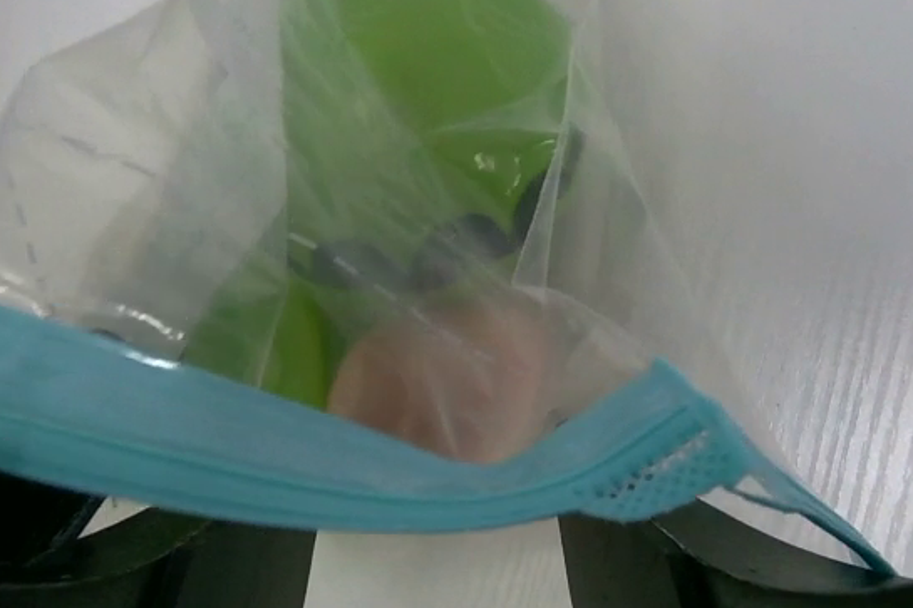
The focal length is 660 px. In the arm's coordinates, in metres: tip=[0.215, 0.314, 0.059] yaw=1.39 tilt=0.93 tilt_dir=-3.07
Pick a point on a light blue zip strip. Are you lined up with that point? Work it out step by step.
Light blue zip strip: pixel (36, 399)
Spot straight below the gripper: (488, 410)
Error right in the image: about -0.021 m
Error up in the image: about 0.013 m
Image right, in the arm's axes = (cos(yaw), sin(yaw)) = (cos(1.39), sin(1.39)) = (0.180, 0.984)
Image up, in the arm's axes = (-sin(yaw), cos(yaw)) = (-0.984, 0.180)
Move = error right * image right + error up * image up = -0.021 * (0.180, 0.984) + 0.013 * (-0.984, 0.180) = (-0.017, -0.018) m
Goal = tip + move = (0.215, 0.314) + (-0.017, -0.018) = (0.198, 0.296) m
Distance to move = sqrt((-0.017)^2 + (-0.018)^2) = 0.025 m
Lined up (within 0.02 m)? 0.025 >= 0.02, so no
